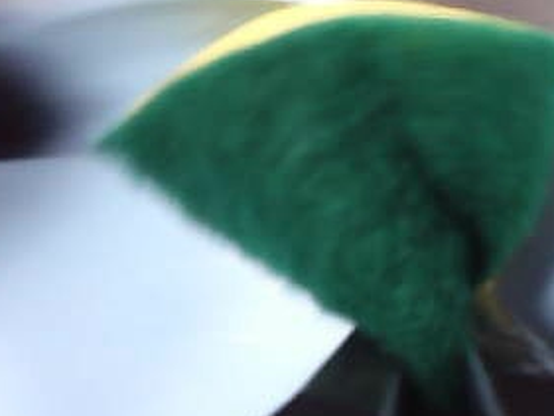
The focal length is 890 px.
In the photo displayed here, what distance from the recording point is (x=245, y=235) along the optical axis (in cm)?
12.5

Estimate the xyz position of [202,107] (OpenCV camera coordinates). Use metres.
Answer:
(-0.010, -0.014, 0.129)

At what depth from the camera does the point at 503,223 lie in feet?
0.422

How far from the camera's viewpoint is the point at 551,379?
98mm

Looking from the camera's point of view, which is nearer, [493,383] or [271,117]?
[493,383]

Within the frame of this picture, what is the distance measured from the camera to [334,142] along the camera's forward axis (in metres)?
0.119

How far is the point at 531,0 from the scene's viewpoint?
35.5 cm

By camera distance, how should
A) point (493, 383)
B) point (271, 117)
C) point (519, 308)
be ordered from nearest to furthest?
1. point (493, 383)
2. point (271, 117)
3. point (519, 308)

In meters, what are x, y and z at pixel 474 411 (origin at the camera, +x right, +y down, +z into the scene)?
(0.022, 0.023, 0.101)

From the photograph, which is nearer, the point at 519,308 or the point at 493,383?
the point at 493,383

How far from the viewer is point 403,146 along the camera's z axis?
12.1cm

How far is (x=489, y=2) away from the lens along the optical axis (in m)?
0.358

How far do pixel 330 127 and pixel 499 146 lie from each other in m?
0.025

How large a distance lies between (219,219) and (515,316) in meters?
0.127

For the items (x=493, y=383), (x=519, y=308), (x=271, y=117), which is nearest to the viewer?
(x=493, y=383)

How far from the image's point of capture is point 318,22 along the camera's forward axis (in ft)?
0.414

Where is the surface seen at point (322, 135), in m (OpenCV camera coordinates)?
(0.006, -0.010, 0.120)

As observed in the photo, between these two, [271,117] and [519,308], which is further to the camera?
[519,308]

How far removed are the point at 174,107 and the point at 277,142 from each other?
1.8 centimetres

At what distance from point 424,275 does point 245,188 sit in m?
0.028

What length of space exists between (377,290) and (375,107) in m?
0.025

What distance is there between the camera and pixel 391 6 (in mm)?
127

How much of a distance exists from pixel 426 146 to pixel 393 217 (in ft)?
0.042
